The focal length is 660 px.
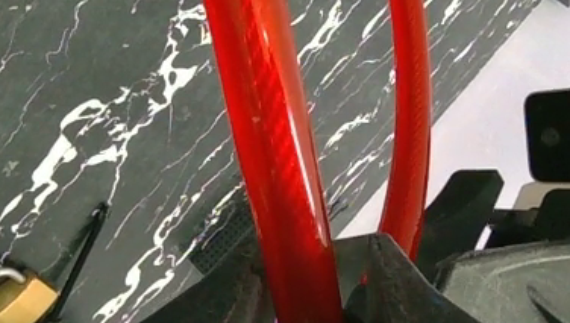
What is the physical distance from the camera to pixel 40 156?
0.290 meters

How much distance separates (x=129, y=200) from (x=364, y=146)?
0.997 feet

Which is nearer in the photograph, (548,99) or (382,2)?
(548,99)

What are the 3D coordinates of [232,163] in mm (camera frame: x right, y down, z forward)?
(-33, 1, 436)

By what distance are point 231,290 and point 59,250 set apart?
0.276m

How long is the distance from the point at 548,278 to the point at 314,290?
94 millimetres

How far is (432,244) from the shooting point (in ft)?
0.752

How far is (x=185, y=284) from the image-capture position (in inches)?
20.65

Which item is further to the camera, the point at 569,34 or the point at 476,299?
the point at 569,34

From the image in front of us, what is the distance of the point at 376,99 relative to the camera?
559mm

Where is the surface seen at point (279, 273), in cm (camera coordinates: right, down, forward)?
(-0.1, 2.0, 11.8)

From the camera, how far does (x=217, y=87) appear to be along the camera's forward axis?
1.174 feet

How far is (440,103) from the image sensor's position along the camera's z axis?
731 mm

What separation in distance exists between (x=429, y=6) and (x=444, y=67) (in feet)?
0.514

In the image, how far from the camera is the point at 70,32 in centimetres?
25.4

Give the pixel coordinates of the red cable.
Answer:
[252, 52]

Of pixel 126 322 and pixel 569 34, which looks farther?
pixel 569 34

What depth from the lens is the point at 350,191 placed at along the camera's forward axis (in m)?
0.698
